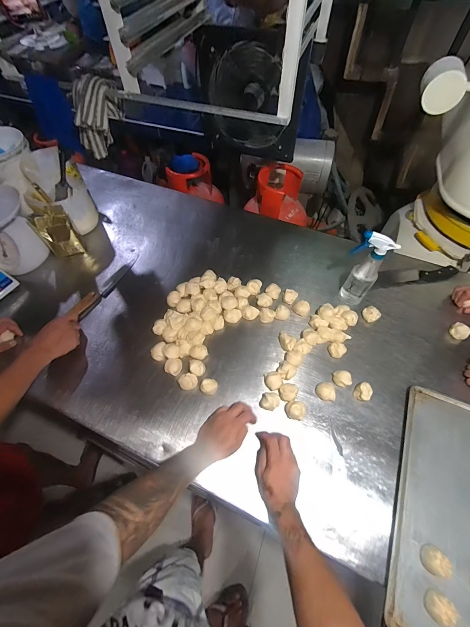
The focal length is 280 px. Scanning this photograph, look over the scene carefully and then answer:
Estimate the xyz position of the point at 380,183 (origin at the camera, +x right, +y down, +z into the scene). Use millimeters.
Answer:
(947, -843, 1794)

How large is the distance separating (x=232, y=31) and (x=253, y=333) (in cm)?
86.5

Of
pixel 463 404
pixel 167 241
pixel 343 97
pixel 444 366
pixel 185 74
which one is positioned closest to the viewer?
pixel 463 404

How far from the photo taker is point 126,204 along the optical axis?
106.1cm

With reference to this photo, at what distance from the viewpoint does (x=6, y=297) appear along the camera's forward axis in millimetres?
842

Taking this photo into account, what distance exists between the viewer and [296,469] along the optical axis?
1.870 feet

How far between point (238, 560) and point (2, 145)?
1781 mm

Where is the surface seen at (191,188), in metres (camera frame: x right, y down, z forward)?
(-0.201, -0.577, 1.274)

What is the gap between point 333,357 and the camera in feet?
2.388

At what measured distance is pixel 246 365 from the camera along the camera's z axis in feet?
2.395

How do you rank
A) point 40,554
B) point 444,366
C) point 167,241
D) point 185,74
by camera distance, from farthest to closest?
point 185,74, point 167,241, point 444,366, point 40,554

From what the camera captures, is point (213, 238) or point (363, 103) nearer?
point (213, 238)

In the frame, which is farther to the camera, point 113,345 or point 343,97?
point 343,97

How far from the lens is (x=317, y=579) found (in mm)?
396

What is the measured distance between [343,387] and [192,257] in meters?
0.597

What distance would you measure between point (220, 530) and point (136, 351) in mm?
940

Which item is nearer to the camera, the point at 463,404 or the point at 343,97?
the point at 463,404

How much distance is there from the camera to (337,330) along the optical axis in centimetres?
75.4

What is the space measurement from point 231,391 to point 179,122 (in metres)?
1.702

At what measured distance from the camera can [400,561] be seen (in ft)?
1.682

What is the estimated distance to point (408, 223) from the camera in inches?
42.47

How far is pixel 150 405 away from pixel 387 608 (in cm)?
59.0

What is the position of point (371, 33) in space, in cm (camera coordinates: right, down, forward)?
(55.4, -113.7, 112.1)
